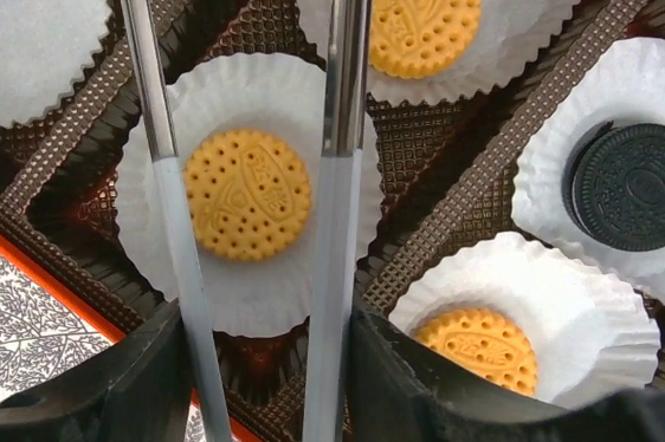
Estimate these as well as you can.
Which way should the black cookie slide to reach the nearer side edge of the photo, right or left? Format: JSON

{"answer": "right"}

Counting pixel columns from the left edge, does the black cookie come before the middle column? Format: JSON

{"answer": "no"}

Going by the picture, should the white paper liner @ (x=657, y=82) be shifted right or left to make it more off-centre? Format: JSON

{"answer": "right"}

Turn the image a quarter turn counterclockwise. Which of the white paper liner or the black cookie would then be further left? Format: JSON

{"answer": "the white paper liner"}

